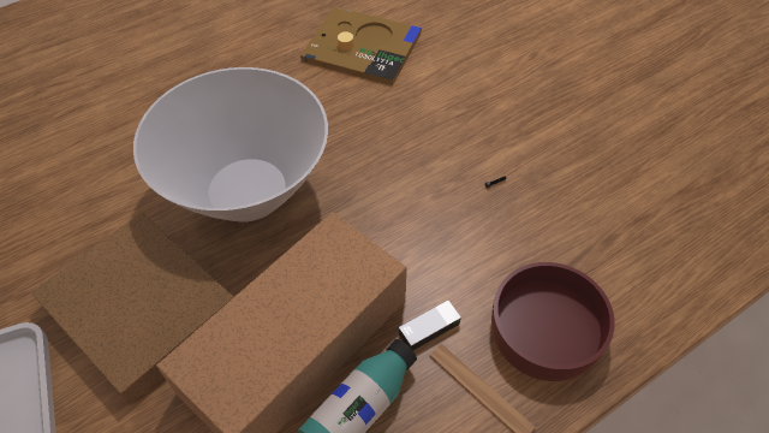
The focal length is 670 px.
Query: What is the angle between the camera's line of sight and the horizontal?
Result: about 54°
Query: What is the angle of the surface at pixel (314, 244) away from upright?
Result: about 90°
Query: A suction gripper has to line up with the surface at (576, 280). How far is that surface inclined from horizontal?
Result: about 86°
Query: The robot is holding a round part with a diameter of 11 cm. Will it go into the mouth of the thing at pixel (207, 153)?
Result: yes
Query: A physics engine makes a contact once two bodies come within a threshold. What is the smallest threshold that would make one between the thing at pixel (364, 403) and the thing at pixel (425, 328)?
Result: about 1 cm
